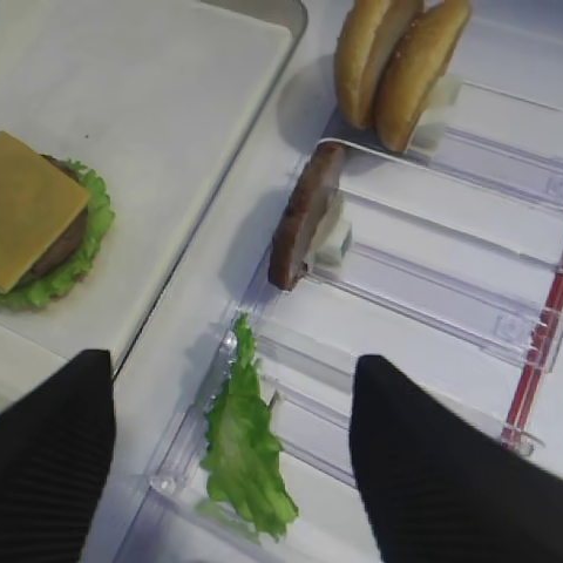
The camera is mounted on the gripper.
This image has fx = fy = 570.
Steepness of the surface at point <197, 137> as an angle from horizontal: 1 deg
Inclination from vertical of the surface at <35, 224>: 90 deg
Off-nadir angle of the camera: 19 deg
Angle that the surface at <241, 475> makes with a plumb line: 27 deg
